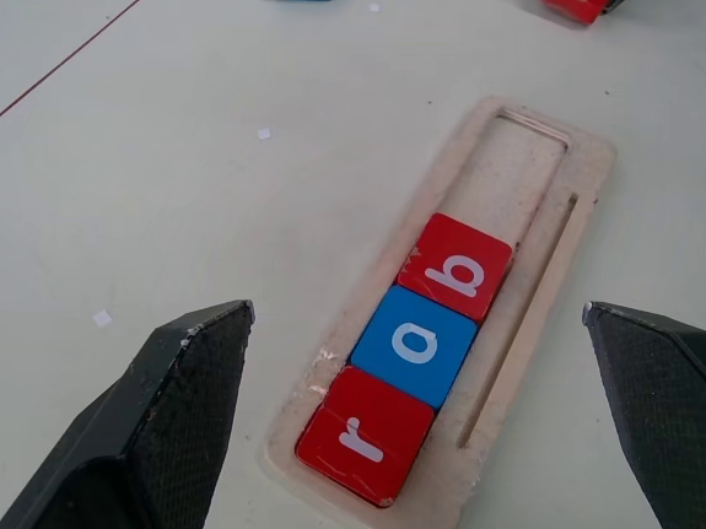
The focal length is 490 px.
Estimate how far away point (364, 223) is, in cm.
17.2
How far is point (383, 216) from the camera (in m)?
0.174
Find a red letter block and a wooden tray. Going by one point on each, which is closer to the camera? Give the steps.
Red letter block: at (456, 265), depth ≈ 16.0 cm
Wooden tray: at (518, 176), depth ≈ 18.4 cm
Depths: 16.0 < 18.4
Answer: red letter block
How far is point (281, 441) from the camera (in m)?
0.140
